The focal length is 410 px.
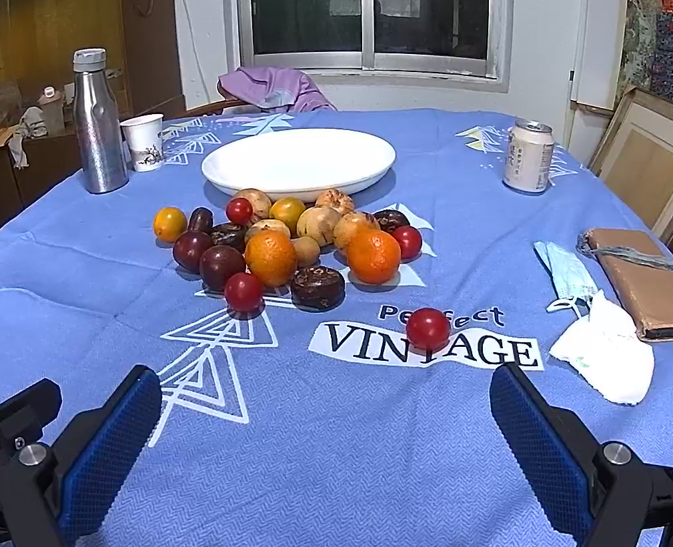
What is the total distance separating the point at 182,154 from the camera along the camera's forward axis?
2.194 ft

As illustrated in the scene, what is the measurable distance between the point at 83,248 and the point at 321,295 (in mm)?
294

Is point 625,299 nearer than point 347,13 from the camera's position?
Yes

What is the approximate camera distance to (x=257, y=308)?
0.33 m

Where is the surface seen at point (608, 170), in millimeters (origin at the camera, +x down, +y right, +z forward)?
(-401, 1108, 1364)

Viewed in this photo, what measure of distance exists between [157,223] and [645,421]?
0.47m

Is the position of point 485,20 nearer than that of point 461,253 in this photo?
No

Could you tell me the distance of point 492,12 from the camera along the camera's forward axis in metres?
1.38

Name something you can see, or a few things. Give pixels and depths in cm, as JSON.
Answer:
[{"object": "lone red fruit", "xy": [427, 328], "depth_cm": 27.7}, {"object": "empty white plate", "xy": [299, 163], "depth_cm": 58.2}, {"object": "face mask", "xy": [569, 275], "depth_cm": 33.2}, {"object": "drink can", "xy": [527, 156], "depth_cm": 48.3}]

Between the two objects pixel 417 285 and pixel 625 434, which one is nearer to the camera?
pixel 625 434

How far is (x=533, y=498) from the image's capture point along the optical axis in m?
0.17

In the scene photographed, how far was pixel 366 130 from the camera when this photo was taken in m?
0.72

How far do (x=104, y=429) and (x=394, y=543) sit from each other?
153 mm

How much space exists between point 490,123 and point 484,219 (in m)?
0.42

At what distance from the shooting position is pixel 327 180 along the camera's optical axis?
52.6cm

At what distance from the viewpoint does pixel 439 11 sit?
1440mm

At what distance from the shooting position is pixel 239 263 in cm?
33.8

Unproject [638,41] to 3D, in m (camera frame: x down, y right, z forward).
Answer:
(-0.949, 1.287, 1.167)
